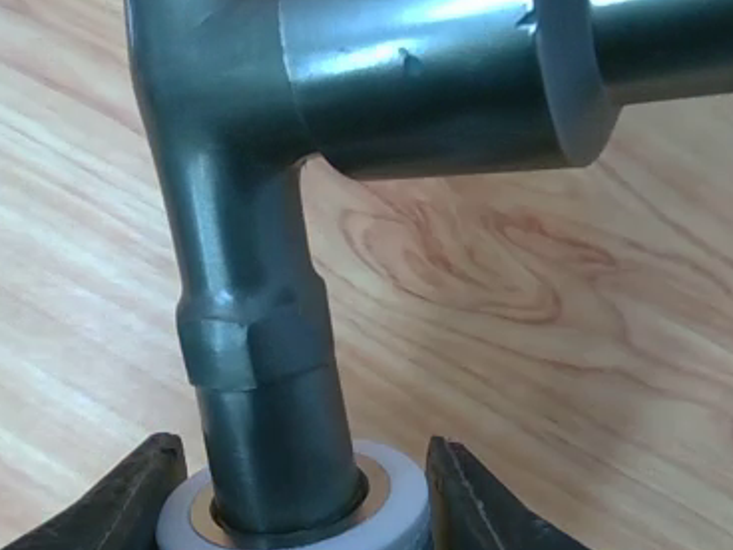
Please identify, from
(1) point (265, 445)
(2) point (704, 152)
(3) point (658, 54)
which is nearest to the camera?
(3) point (658, 54)

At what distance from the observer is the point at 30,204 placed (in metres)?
0.180

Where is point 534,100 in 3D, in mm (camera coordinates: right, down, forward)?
(15, -16, 83)

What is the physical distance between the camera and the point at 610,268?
16.8cm

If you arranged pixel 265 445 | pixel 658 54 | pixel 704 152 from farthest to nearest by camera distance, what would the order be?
pixel 704 152, pixel 265 445, pixel 658 54

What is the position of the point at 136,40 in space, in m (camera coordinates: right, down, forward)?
(-0.026, -0.026, 0.096)

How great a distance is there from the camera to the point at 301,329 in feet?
0.339

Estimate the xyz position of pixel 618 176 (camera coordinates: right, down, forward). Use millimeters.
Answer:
(47, -18, 166)

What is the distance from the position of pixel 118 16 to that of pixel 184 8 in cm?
9.1

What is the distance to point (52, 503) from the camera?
18.5cm

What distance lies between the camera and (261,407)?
0.340 ft

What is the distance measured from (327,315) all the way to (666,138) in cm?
8.8

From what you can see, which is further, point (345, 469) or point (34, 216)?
point (34, 216)

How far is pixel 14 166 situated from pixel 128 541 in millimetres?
111

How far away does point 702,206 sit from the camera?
16.5cm

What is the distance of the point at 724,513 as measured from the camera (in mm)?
169

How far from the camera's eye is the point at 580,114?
0.086 m

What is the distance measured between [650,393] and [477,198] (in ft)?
0.166

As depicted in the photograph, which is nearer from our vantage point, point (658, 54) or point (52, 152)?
point (658, 54)

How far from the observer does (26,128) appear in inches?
7.05

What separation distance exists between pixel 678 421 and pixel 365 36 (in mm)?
115

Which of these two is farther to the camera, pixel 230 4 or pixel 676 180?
pixel 676 180

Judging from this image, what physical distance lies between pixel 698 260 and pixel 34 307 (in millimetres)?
136
